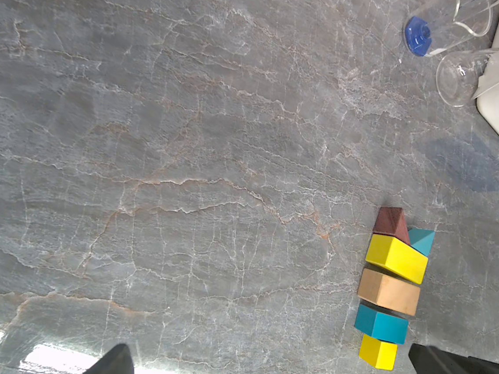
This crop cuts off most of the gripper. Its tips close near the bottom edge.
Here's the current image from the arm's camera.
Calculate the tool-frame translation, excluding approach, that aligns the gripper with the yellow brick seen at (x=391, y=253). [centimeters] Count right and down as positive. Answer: (+12.1, +9.5)
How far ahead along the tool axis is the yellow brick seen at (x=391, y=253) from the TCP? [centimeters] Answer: 17.8
